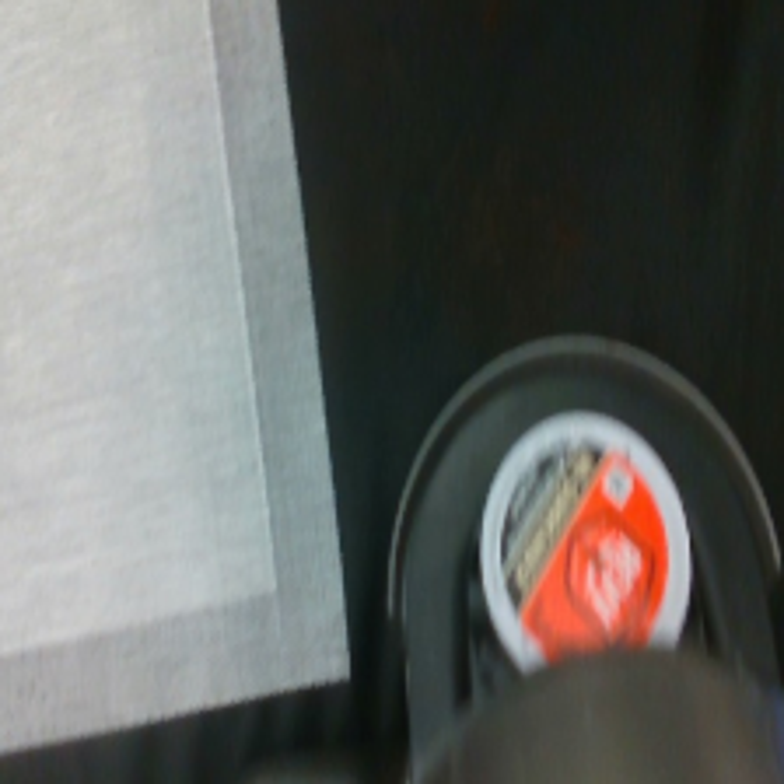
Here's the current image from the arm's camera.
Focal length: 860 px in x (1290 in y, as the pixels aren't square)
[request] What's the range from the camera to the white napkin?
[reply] Its depth is about 526 mm.
